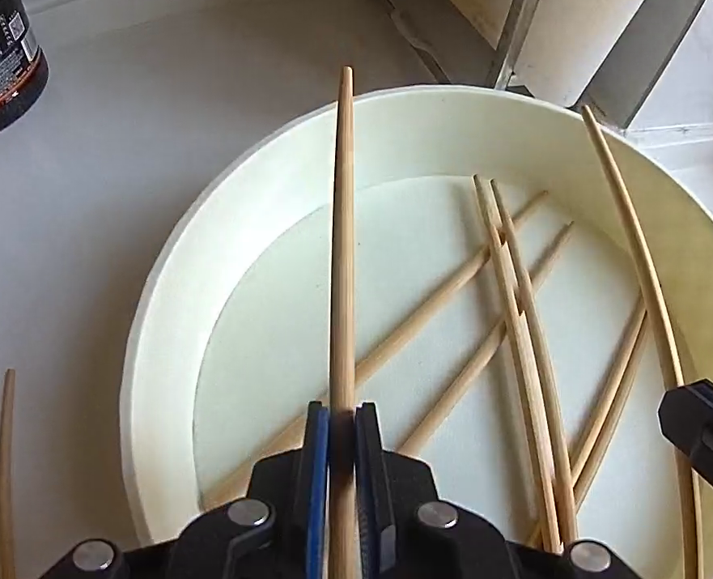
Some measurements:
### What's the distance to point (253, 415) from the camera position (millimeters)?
201

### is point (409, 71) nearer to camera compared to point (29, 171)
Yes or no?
no

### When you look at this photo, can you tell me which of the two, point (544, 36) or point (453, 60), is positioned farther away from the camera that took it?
point (453, 60)

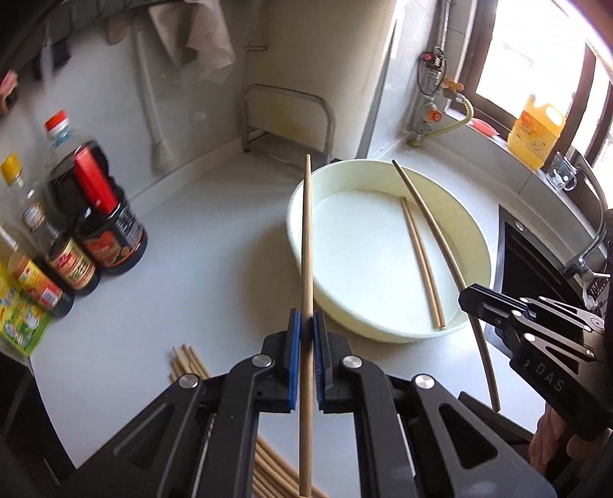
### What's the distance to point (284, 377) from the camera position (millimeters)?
72

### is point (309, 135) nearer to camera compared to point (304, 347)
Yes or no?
no

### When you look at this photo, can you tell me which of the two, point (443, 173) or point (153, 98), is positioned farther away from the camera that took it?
point (443, 173)

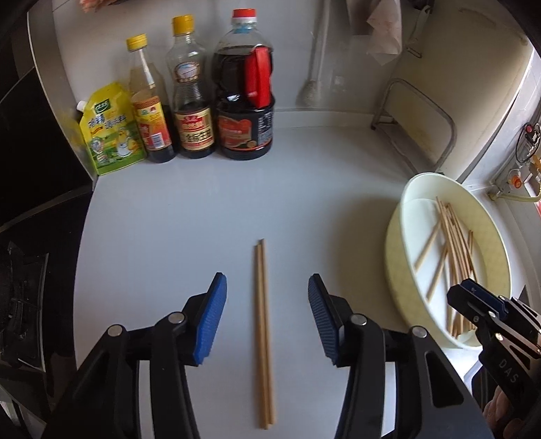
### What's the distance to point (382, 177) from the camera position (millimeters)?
374

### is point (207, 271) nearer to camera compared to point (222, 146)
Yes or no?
yes

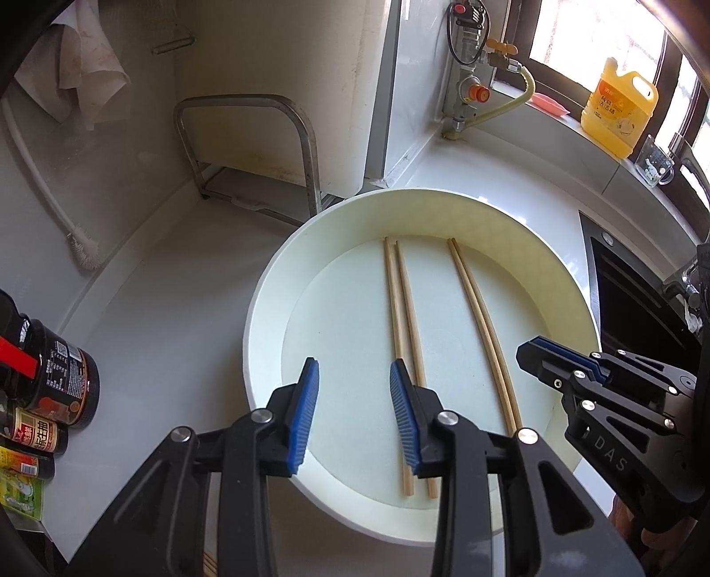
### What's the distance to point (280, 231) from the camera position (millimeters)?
318

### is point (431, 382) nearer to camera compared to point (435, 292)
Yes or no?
yes

